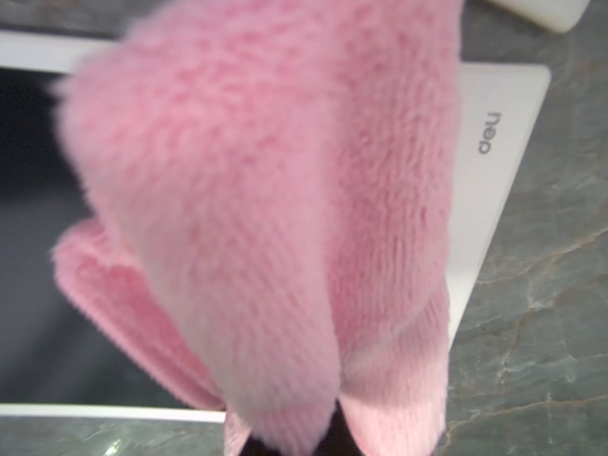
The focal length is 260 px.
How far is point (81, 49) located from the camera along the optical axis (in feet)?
0.221

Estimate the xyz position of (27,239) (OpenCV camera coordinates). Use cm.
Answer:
(-9.5, 0.4, 8.4)

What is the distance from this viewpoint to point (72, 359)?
110 mm

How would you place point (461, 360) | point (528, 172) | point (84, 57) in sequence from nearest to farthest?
point (84, 57)
point (528, 172)
point (461, 360)

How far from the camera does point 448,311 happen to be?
0.089m

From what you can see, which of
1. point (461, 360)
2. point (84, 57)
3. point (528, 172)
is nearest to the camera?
point (84, 57)

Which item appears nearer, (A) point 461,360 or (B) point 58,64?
(B) point 58,64

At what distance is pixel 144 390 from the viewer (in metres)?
0.120

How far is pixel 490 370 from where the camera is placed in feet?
0.415

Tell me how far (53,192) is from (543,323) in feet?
0.639

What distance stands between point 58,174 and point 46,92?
0.071ft

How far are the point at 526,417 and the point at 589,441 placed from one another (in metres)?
0.047

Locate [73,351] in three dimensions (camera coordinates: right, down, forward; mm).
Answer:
(-101, 50, 108)

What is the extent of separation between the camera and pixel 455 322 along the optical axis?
11.4cm

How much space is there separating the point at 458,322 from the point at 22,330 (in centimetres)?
18.3

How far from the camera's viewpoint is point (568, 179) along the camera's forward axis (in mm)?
92

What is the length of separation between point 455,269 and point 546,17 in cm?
7.6

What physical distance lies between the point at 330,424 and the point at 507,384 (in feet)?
0.378

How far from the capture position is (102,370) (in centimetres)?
11.4

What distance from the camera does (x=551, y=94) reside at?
0.263ft

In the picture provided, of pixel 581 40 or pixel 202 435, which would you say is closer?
pixel 581 40

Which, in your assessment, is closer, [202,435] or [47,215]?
[47,215]

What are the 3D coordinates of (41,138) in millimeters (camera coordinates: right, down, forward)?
(-78, -25, 73)
